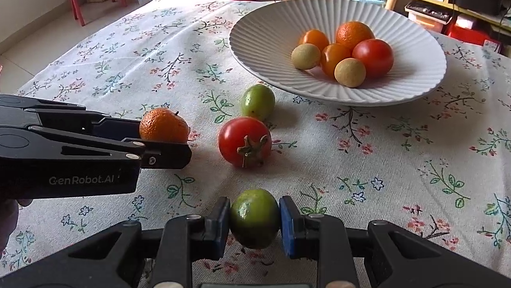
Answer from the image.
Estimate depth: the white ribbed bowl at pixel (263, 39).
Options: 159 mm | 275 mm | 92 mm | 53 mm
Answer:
275 mm
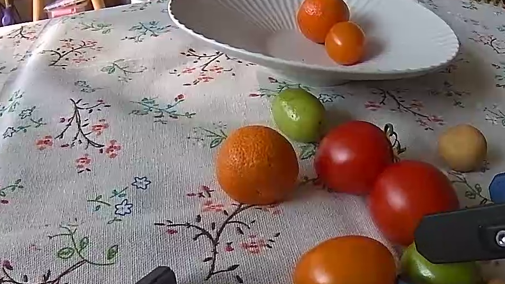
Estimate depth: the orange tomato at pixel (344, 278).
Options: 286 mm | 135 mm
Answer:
135 mm
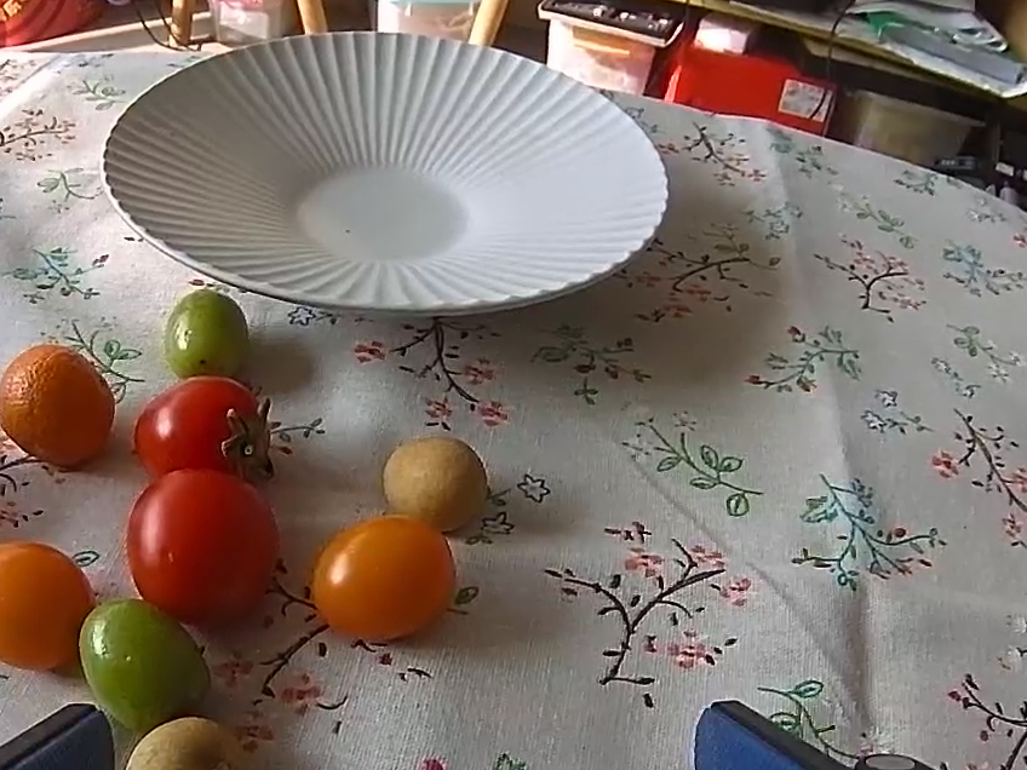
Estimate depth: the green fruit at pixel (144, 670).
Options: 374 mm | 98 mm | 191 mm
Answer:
191 mm
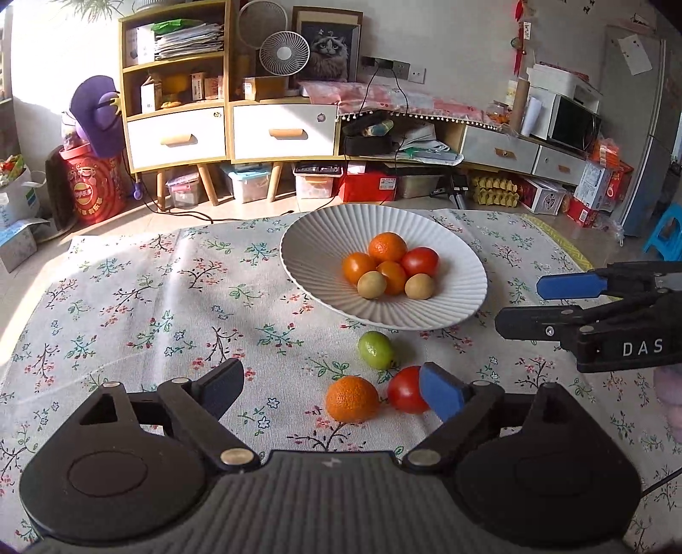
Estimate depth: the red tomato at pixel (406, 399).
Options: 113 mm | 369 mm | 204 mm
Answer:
204 mm
